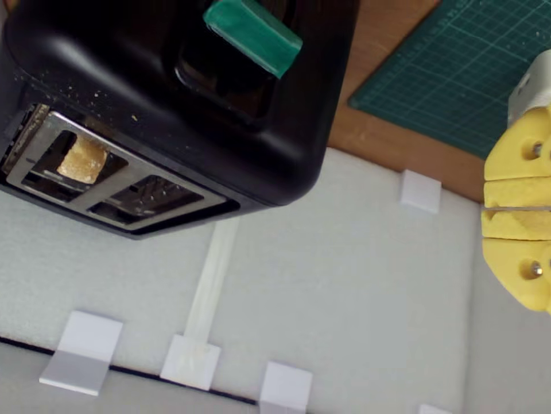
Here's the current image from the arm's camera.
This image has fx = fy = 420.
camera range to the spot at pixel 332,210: 73.5 cm
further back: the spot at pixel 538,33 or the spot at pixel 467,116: The spot at pixel 467,116
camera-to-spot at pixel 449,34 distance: 50.5 cm
